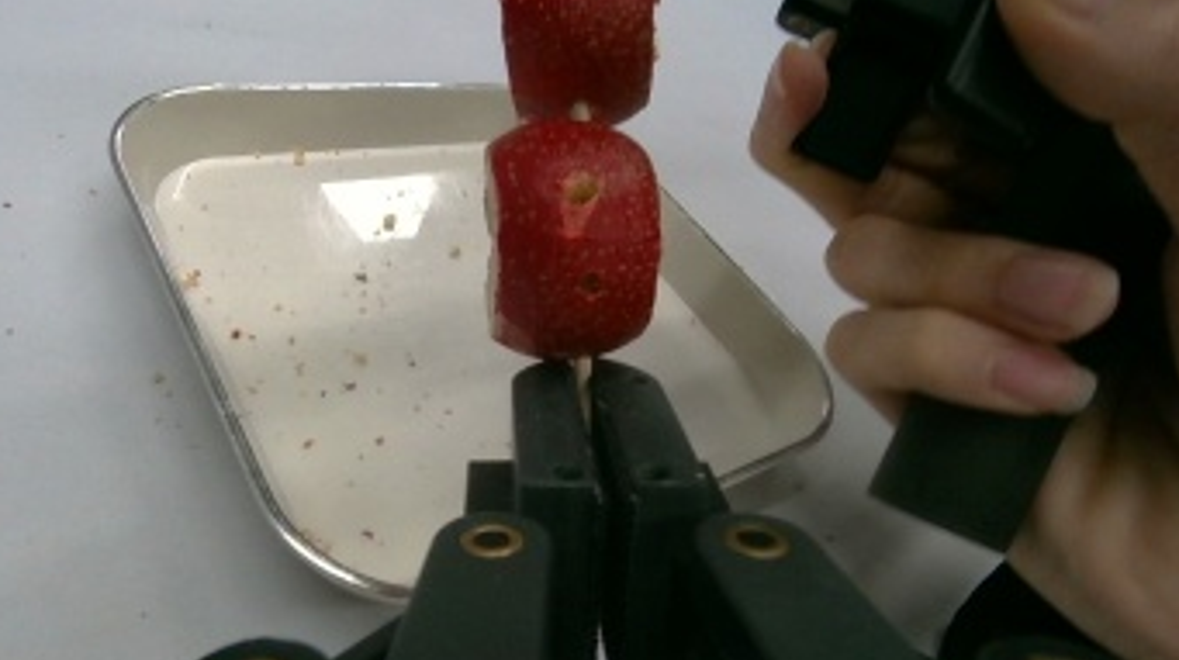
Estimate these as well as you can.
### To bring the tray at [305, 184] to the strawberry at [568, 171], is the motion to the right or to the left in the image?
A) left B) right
B

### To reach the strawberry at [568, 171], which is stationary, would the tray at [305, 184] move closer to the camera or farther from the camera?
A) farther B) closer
B

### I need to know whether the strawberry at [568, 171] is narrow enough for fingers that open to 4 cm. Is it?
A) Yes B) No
A

